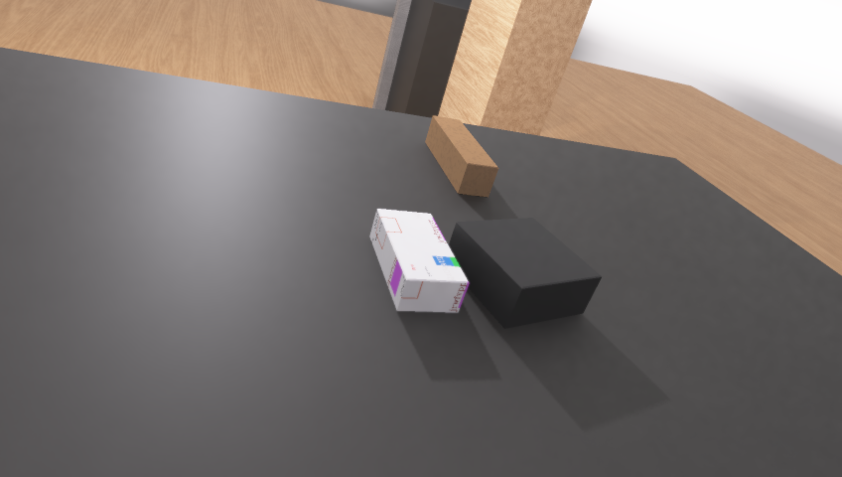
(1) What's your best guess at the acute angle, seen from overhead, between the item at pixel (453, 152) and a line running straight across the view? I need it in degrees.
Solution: about 74°
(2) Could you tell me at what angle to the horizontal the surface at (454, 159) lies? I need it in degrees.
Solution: about 90°
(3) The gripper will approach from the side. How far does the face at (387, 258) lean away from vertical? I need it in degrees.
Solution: about 0°
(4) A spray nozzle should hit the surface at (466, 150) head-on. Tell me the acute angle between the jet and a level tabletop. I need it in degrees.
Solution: about 89°
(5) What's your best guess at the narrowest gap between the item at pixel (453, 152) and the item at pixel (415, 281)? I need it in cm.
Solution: about 10.6 centimeters
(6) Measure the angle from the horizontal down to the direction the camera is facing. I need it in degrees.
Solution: about 29°
